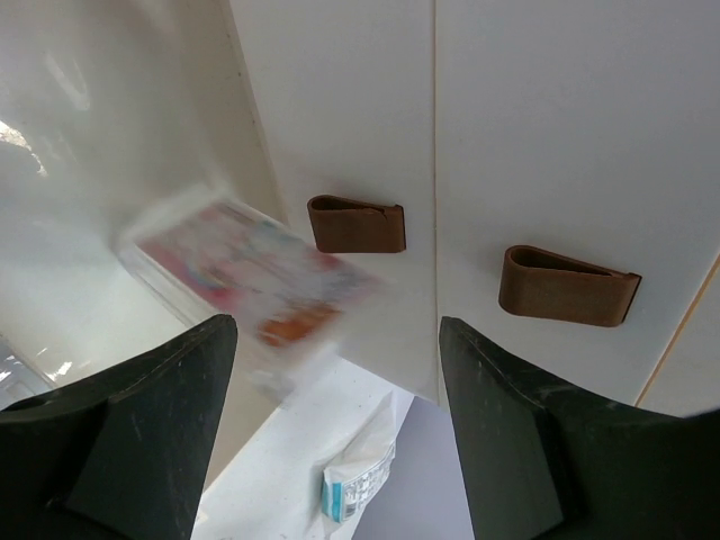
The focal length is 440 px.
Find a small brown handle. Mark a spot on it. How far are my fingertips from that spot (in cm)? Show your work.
Where the fingertips would meet: at (335, 324), depth ≈ 14.9 cm
Small brown handle: at (543, 286), depth ≈ 13.5 cm
Forward = object depth - fingertip depth = 13.5 - 14.9 = -1.4 cm
Right of the fingertips ≈ 6.4 cm
Down from the fingertips ≈ -1.3 cm
Distance = √(forward² + right² + down²) = √((-1.4)² + 6.4² + (-1.3)²) = 6.7 cm
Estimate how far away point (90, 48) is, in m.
0.185
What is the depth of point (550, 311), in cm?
13.9
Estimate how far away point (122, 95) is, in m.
0.200
